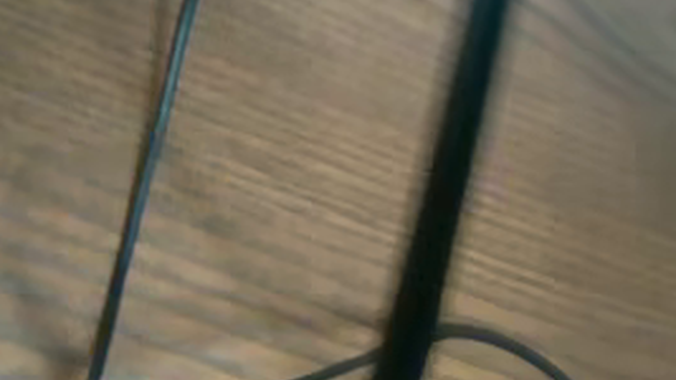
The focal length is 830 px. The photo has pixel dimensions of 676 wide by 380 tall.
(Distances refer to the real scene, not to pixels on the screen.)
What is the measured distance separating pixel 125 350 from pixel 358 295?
9.8 centimetres

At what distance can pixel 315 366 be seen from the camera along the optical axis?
32.2cm

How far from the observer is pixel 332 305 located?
0.329 meters

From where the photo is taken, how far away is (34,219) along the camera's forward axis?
27.9 cm

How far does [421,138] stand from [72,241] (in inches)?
6.09

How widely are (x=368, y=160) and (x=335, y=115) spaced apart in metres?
0.023

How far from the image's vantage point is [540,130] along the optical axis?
1.290 feet

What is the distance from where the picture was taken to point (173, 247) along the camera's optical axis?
0.988 ft

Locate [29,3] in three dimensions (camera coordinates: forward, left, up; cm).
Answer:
(28.9, 10.7, 6.4)

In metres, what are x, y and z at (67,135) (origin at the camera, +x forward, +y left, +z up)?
(0.288, 0.095, 0.019)

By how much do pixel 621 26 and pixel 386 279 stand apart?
0.192 meters

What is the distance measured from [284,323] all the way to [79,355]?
0.079 meters

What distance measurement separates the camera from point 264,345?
0.313 m

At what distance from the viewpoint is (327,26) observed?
345 mm

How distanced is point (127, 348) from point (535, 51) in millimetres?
234

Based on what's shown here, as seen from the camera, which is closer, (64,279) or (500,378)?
(64,279)

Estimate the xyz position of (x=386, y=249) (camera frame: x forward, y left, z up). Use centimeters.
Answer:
(34.5, -2.0, -2.5)

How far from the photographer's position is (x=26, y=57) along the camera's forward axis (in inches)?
11.24

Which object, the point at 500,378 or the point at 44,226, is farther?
the point at 500,378

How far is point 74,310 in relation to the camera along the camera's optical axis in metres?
0.281
